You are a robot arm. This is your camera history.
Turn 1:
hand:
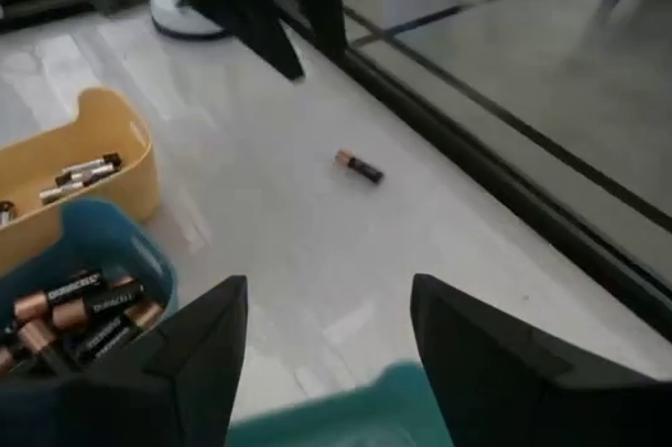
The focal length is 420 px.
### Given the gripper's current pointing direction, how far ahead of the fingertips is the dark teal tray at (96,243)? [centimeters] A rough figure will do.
14 cm

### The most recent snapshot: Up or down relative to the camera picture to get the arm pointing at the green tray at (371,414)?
Down

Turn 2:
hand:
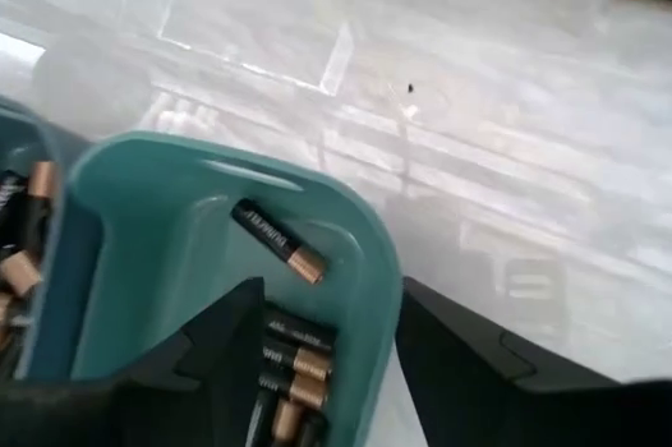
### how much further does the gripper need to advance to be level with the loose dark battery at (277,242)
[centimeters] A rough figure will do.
4 cm

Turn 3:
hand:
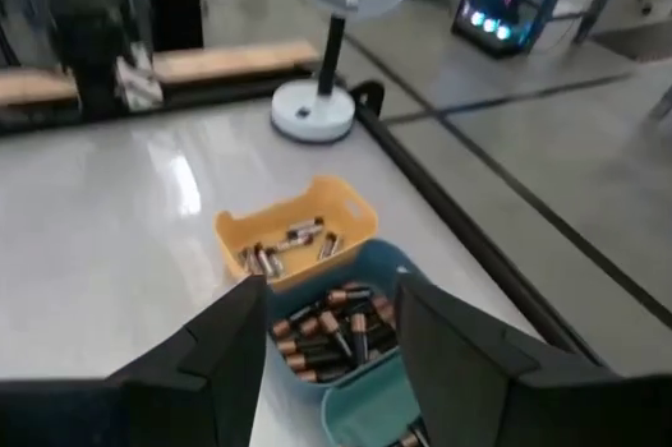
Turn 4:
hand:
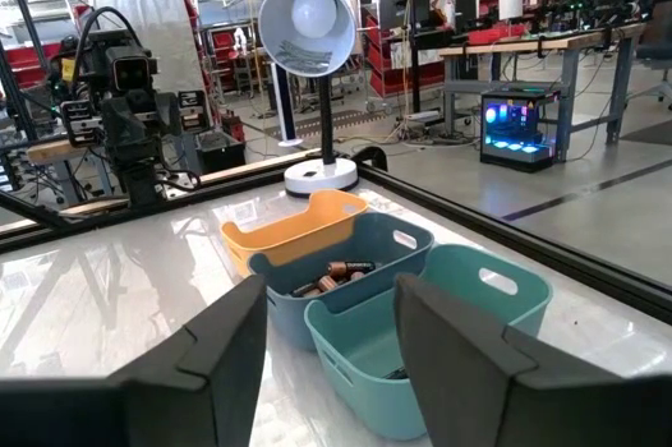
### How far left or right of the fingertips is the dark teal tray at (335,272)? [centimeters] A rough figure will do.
Right 3 cm

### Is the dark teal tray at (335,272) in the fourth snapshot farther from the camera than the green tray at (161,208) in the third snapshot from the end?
Yes

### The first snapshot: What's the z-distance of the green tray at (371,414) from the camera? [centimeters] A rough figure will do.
22 cm

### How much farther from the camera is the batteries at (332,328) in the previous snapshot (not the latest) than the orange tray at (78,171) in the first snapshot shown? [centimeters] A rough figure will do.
6 cm

